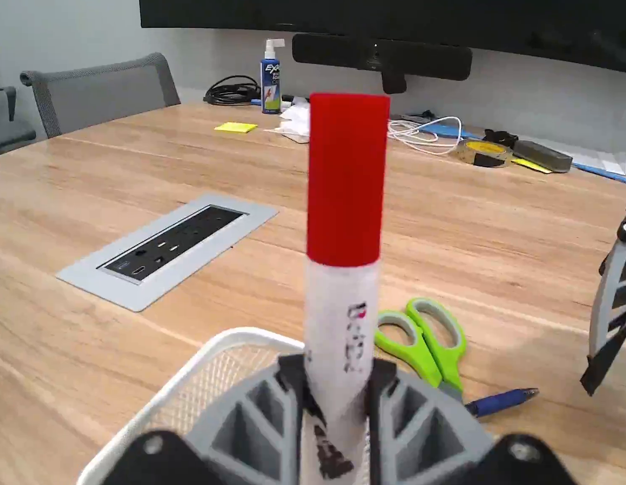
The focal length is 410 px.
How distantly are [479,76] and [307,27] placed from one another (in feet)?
1.518

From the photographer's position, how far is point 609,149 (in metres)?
0.933

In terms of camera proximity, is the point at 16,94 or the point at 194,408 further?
the point at 16,94

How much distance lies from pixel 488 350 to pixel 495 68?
91.0 centimetres

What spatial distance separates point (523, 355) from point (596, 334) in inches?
7.38

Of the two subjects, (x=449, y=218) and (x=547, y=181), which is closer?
(x=449, y=218)

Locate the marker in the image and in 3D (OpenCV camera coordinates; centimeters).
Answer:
(346, 191), at (0.7, -1.1, 8.4)

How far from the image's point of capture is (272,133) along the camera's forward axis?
0.917 metres

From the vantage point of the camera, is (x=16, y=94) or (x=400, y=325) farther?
(x=16, y=94)

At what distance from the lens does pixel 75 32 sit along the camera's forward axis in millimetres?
1568

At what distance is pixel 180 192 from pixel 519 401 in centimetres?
51.0

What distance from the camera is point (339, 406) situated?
0.334ft

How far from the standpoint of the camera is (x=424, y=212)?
1.854 ft

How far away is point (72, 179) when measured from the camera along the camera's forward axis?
2.099 feet

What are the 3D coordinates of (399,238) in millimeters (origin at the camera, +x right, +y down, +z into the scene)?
(106, -6, 494)

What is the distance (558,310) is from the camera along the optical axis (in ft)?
1.225

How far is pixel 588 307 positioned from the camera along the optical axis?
377mm

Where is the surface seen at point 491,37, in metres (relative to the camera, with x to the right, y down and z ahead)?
(0.393, -0.462, 0.859)
